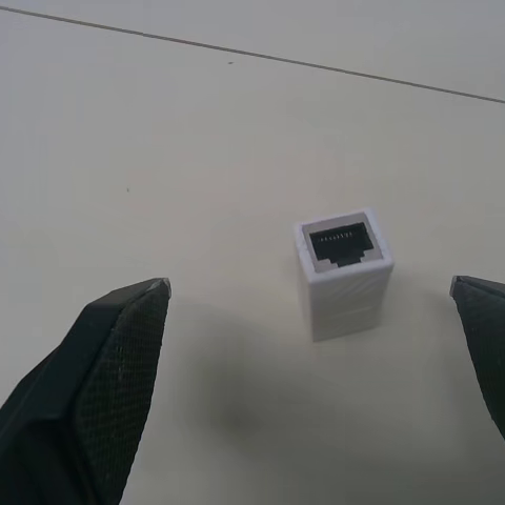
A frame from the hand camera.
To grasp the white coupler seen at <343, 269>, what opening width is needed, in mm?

22 millimeters

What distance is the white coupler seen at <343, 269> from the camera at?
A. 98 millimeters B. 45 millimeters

A.

